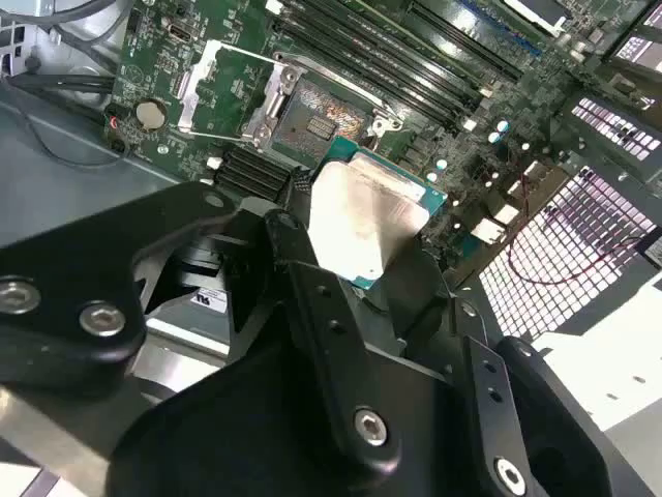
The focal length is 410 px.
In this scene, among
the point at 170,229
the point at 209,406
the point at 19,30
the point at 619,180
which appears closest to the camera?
the point at 209,406

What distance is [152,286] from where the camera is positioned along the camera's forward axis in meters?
0.090

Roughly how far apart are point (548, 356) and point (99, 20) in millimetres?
364

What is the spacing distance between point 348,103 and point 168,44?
127 mm

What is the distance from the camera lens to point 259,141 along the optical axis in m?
0.304

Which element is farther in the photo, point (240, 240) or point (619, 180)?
point (619, 180)

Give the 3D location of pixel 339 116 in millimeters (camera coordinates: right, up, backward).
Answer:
(8, 93, -292)

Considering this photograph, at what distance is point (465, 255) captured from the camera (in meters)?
0.354

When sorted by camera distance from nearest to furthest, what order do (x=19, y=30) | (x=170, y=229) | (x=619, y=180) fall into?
(x=170, y=229) → (x=619, y=180) → (x=19, y=30)

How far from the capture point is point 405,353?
0.121m

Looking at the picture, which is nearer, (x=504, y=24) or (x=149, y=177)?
(x=504, y=24)

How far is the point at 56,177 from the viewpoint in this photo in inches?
10.45

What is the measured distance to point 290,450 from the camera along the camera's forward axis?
0.060 meters

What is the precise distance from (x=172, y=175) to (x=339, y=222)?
0.227 meters

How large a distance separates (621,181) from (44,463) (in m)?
0.293

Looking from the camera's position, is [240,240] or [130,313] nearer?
[130,313]

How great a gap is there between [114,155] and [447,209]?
26.5 centimetres

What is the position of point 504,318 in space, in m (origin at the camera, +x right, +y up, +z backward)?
(0.123, -0.050, -0.287)

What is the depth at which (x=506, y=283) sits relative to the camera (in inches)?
11.79

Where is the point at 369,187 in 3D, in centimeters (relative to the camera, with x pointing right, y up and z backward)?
(1.4, 2.0, -13.9)

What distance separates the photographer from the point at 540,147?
303 mm

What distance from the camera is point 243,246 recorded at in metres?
0.104

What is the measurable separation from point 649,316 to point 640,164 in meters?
0.274
